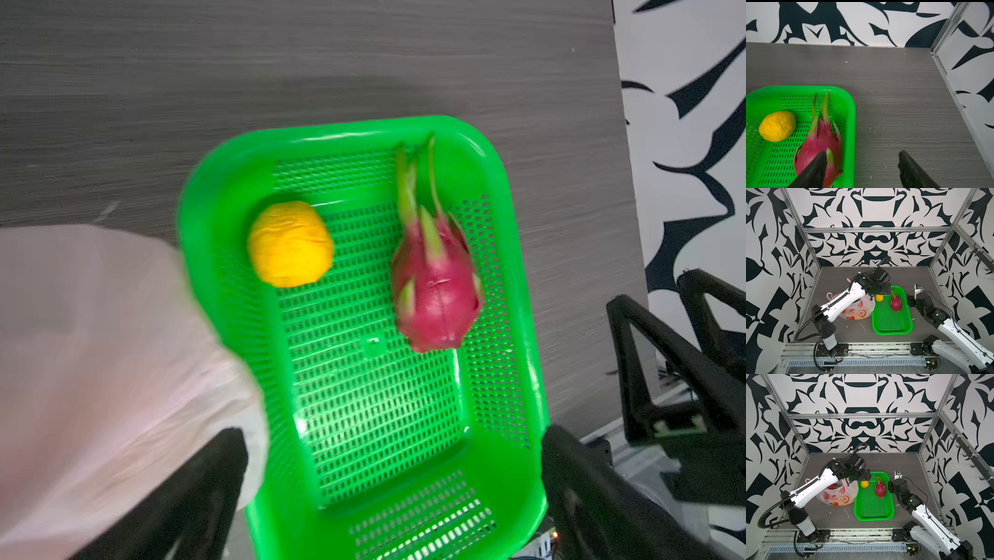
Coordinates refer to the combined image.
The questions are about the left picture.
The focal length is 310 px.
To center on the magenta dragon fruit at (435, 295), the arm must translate right.
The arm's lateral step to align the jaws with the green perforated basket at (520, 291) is 13 cm to the right.
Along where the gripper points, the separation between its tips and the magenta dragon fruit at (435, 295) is 17 cm.
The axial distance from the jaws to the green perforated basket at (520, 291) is 19 cm.
